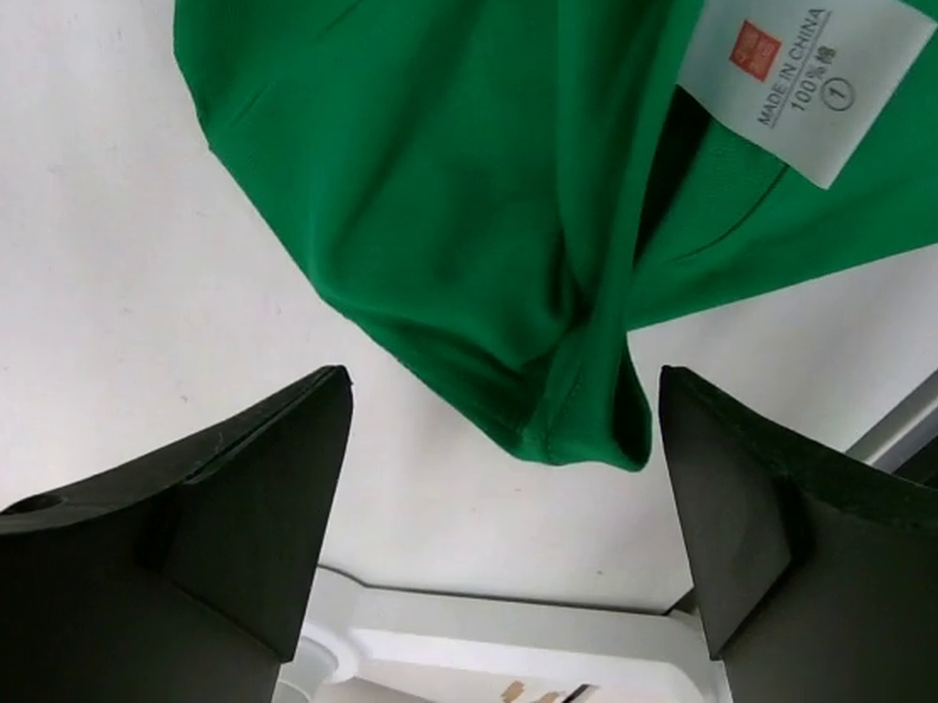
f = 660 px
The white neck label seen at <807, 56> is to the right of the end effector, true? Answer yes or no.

yes

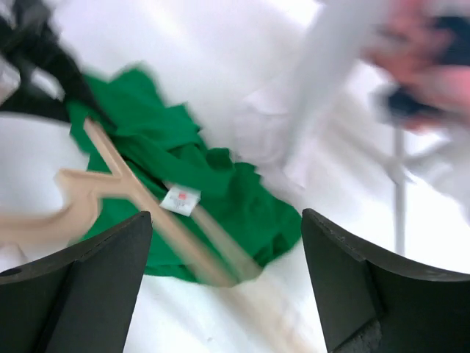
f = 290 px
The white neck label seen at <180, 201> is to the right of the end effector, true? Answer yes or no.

no

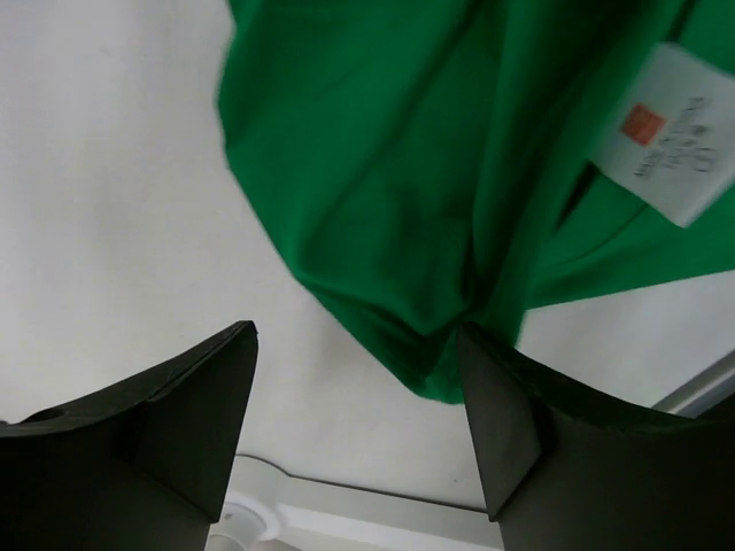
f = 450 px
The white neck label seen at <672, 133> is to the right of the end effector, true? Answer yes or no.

yes

